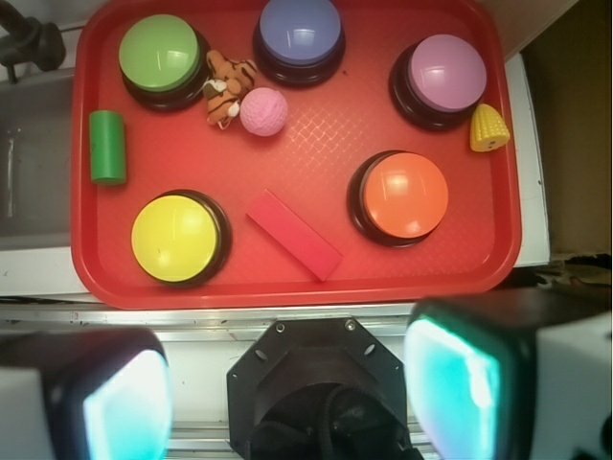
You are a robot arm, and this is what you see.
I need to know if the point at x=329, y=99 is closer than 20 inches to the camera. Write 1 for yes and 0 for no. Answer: 1
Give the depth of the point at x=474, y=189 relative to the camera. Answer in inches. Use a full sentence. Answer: The camera sees the point at x=474, y=189 at a depth of 11.6 inches.
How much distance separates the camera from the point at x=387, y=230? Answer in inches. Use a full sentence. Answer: The point at x=387, y=230 lies at roughly 10.3 inches from the camera.
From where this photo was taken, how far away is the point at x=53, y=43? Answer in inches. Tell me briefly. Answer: The depth of the point at x=53, y=43 is 11.0 inches.
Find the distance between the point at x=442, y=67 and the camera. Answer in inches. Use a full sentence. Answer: The camera sees the point at x=442, y=67 at a depth of 10.3 inches.
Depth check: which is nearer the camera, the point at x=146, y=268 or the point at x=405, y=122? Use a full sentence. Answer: Looking at the point at x=146, y=268 and the point at x=405, y=122, what sits nearer the lens is the point at x=146, y=268.
